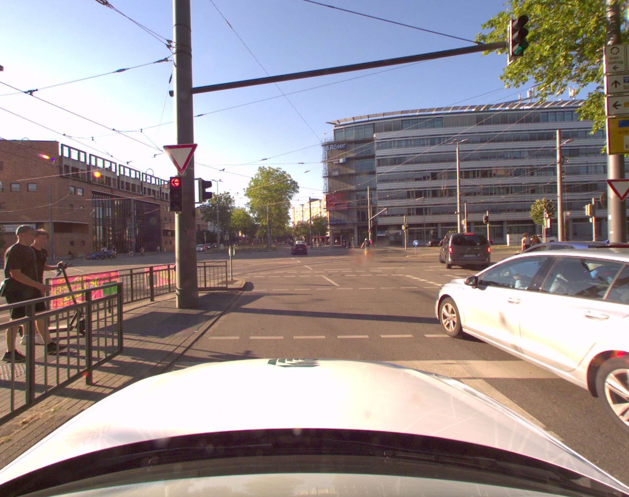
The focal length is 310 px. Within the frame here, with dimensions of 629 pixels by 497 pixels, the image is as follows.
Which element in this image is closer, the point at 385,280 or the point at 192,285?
the point at 192,285

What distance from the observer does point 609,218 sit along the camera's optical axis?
62.8 metres

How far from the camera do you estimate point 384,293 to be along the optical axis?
929cm

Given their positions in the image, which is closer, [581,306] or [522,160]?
[581,306]

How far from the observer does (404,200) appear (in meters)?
60.5

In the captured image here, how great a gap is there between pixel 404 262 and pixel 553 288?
58.8 feet

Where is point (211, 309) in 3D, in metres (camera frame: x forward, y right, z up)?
(7.07, -2.43, -1.40)

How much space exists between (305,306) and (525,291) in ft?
15.4

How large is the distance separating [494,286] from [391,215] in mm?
58460

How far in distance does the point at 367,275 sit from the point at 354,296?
18.6 feet

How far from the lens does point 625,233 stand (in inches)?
2482

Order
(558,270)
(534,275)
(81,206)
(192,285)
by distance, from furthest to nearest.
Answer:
(81,206) → (192,285) → (534,275) → (558,270)

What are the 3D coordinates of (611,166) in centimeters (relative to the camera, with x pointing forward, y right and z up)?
(6140, 5396, 1492)

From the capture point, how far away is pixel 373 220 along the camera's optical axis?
62860 mm

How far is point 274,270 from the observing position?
17.4 m

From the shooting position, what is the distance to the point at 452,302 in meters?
5.07

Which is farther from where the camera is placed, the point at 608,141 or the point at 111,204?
the point at 111,204

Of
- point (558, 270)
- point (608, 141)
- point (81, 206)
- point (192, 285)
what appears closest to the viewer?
point (558, 270)

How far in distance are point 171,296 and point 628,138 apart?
15.3m

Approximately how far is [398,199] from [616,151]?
5047 cm

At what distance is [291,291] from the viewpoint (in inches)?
382

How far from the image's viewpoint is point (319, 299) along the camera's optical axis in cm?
830

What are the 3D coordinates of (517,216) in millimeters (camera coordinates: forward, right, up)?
(60459, 37019, 5950)
